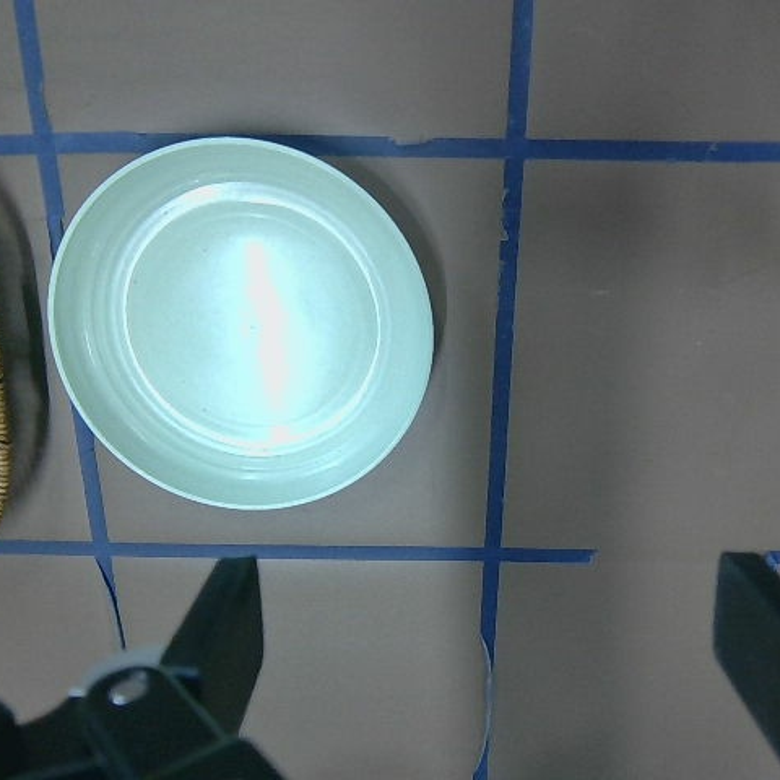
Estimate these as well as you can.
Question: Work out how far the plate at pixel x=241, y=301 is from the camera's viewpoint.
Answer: 40.2 cm

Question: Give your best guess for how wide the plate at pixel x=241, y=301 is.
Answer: 19.6 cm

